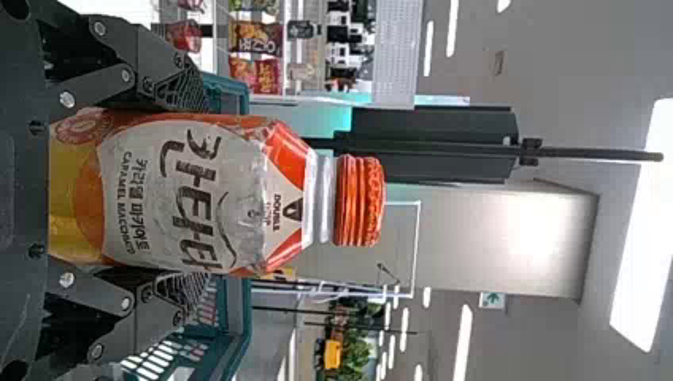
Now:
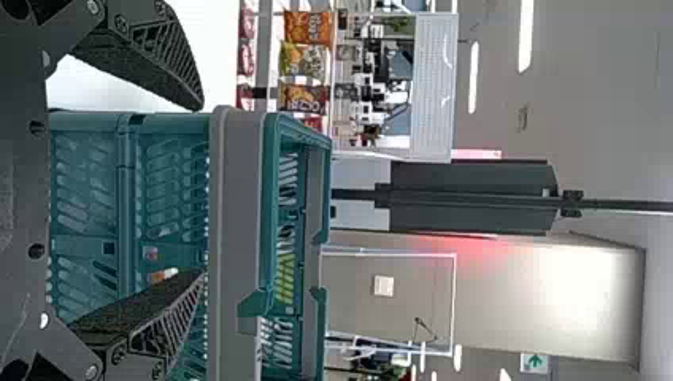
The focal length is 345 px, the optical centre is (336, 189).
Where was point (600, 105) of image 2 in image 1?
[573, 50]
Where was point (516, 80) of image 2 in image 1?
[495, 20]
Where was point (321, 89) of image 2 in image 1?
[276, 27]
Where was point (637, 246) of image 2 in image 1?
[592, 192]
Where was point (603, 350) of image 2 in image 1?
[552, 287]
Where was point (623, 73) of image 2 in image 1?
[599, 15]
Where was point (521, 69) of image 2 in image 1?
[500, 8]
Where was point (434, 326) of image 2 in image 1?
[396, 271]
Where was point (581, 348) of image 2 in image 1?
[532, 287]
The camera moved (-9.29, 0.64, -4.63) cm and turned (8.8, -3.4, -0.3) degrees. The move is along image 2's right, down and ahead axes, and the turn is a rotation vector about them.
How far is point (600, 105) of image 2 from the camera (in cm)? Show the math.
Match in image 1: (573, 50)
Lens distortion: small
Corrected for the turn = (573, 50) rotated by (-8.8, 3.4, 0.3) degrees = (592, 105)
Disparity in x = 592 - 600 = -8 px, too small to triangulate
Depth: about 264.8 cm
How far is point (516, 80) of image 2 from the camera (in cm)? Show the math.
Match in image 1: (495, 20)
Lens distortion: small
Corrected for the turn = (495, 20) rotated by (-8.8, 3.4, 0.3) degrees = (511, 79)
Disparity in x = 511 - 516 = -5 px, too small to triangulate
Depth: about 420.1 cm
